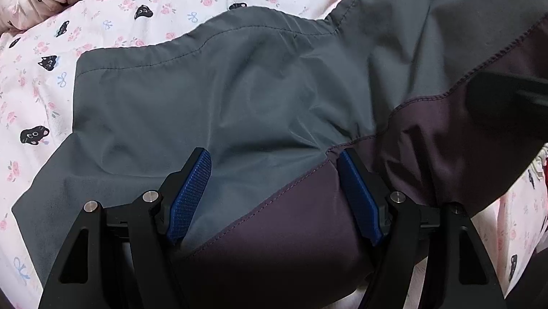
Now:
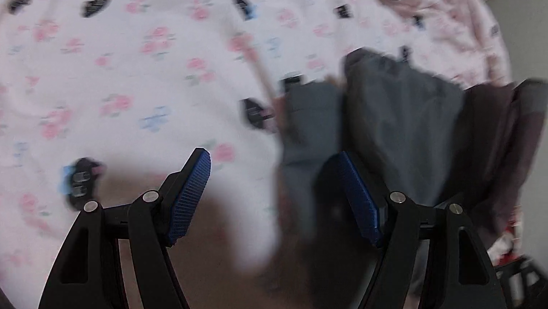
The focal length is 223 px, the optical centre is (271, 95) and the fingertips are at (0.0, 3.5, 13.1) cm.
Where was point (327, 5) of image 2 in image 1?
[130, 18]
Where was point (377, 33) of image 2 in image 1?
[189, 11]
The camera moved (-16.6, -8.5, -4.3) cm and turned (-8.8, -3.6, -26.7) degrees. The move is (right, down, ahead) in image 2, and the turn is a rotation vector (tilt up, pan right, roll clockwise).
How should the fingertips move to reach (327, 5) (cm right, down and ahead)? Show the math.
Same point in image 1: (130, 18)
Lens distortion: too large to triangulate
Estimated depth ≈ 25.0 cm
Right of the camera ≈ 6.8 cm
Down from the camera ≈ -10.8 cm
Offset = (right, down, depth) - fingertips = (6.8, -10.8, 25.0) - (0.0, 3.5, 13.1) = (6.8, -14.3, 11.9) cm
Between the fingers? no
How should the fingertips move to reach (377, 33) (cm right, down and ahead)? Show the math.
Same point in image 1: (189, 11)
Lens distortion: too large to triangulate
Estimated depth ≈ 26.9 cm
Right of the camera ≈ 14.4 cm
Down from the camera ≈ -8.3 cm
Offset = (right, down, depth) - fingertips = (14.4, -8.3, 26.9) - (0.0, 3.5, 13.1) = (14.4, -11.8, 13.8) cm
Between the fingers? no
